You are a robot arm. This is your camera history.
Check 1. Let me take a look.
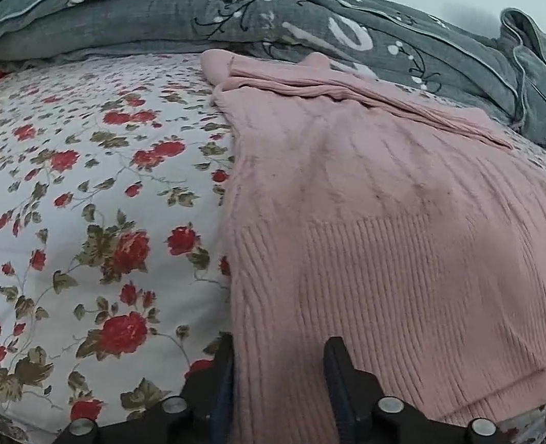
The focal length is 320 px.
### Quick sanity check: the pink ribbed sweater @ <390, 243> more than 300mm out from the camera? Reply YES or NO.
NO

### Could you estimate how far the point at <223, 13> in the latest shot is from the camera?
The scene depth at the point at <223, 13> in the latest shot is 488mm.

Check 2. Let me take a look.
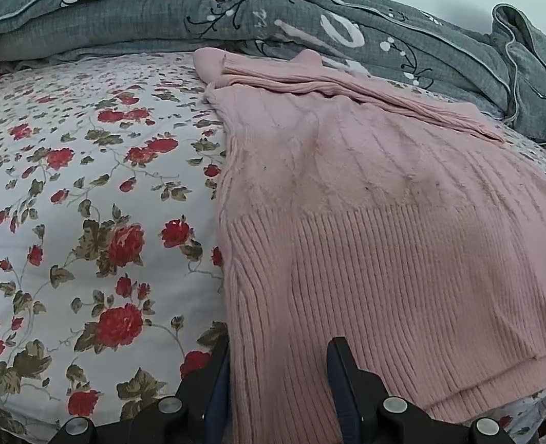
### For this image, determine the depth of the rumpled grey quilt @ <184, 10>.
The distance from the camera to the rumpled grey quilt @ <184, 10> is 471mm.

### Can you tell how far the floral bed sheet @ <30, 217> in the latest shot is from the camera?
The floral bed sheet @ <30, 217> in the latest shot has a depth from the camera of 132mm.

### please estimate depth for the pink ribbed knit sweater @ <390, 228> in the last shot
Relative to the camera, the pink ribbed knit sweater @ <390, 228> in the last shot sits at a depth of 150mm.

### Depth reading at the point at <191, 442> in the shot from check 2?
The distance between the lens and the point at <191, 442> in the shot from check 2 is 61mm.

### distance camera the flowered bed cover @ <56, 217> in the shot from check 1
The image puts the flowered bed cover @ <56, 217> in the shot from check 1 at a depth of 134mm.

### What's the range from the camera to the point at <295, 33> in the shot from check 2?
Looking through the camera, the point at <295, 33> in the shot from check 2 is about 514mm away.

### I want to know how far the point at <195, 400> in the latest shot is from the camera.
From where the picture was taken, the point at <195, 400> in the latest shot is about 74mm away.

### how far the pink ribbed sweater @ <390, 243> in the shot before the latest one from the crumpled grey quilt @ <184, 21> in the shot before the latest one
The pink ribbed sweater @ <390, 243> in the shot before the latest one and the crumpled grey quilt @ <184, 21> in the shot before the latest one are 556mm apart.

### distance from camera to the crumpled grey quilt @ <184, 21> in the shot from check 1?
As far as I can tell, the crumpled grey quilt @ <184, 21> in the shot from check 1 is 483mm from the camera.

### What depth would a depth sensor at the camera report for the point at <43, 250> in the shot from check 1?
The range from the camera to the point at <43, 250> in the shot from check 1 is 127mm.

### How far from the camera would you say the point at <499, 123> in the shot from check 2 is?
The point at <499, 123> in the shot from check 2 has a depth from the camera of 565mm.

